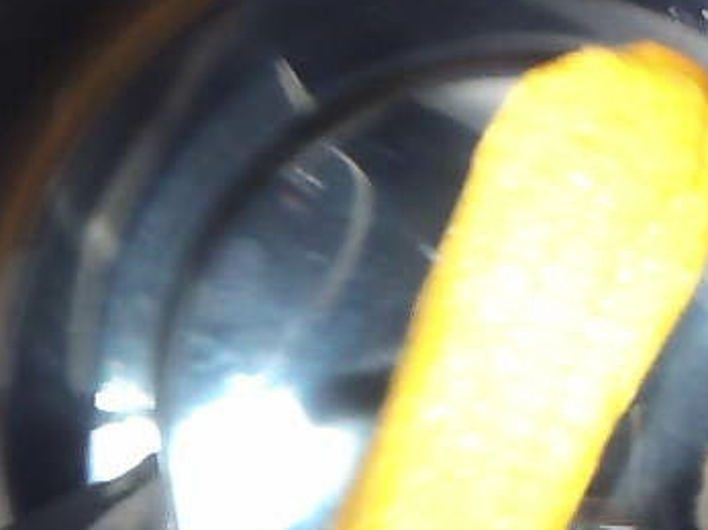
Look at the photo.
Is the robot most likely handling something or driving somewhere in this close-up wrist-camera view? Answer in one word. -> Handling
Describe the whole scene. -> A long yellow-orange item, possibly a toy corn cob, is seen very close up on the right against a dark, shiny, rounded surface. Curved rims sweep around the left and top, and a bright white glare shows at the lower left. The picture is blurry, and parts of it are overexposed.
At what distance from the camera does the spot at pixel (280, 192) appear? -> 172 millimetres
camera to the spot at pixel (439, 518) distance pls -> 120 millimetres
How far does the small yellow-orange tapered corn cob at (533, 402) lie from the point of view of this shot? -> 119 millimetres
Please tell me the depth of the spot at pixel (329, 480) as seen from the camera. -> 167 millimetres
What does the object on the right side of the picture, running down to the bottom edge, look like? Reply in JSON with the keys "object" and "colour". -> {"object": "long, tapered, corn-like item", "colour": "yellow-orange"}
